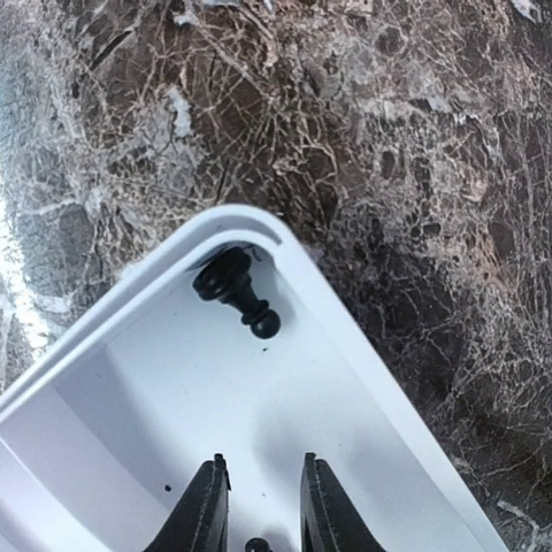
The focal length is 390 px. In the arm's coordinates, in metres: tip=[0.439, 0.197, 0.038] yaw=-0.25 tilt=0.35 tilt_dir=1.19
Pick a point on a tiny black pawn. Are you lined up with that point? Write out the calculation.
Tiny black pawn: at (223, 281)
Where the gripper would land: (261, 443)
Gap right in the picture ≈ -0.010 m
Gap up in the picture ≈ 0.051 m
Picture right, in the arm's axes = (cos(yaw), sin(yaw)) = (cos(-0.25), sin(-0.25)) = (0.969, -0.247)
Picture up, in the arm's axes = (-sin(yaw), cos(yaw)) = (0.247, 0.969)
Move = gap right * picture right + gap up * picture up = -0.010 * (0.969, -0.247) + 0.051 * (0.247, 0.969) = (0.003, 0.052) m
New position = tip + move = (0.439, 0.197) + (0.003, 0.052) = (0.442, 0.249) m
Distance to move = sqrt(0.003^2 + 0.052^2) = 0.052 m
Lined up (within 0.02 m)? 0.052 >= 0.02, so no
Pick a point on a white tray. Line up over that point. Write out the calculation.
White tray: at (156, 384)
Where the gripper would land: (261, 443)
Gap right in the picture ≈ -0.031 m
Gap up in the picture ≈ 0.020 m
Picture right, in the arm's axes = (cos(yaw), sin(yaw)) = (cos(-0.25), sin(-0.25)) = (0.969, -0.247)
Picture up, in the arm's axes = (-sin(yaw), cos(yaw)) = (0.247, 0.969)
Move = gap right * picture right + gap up * picture up = -0.031 * (0.969, -0.247) + 0.020 * (0.247, 0.969) = (-0.025, 0.027) m
New position = tip + move = (0.439, 0.197) + (-0.025, 0.027) = (0.414, 0.224) m
Distance to move = sqrt((-0.025)^2 + 0.027^2) = 0.037 m
Lined up before moving (within 0.02 m)? 0.037 >= 0.02, so no
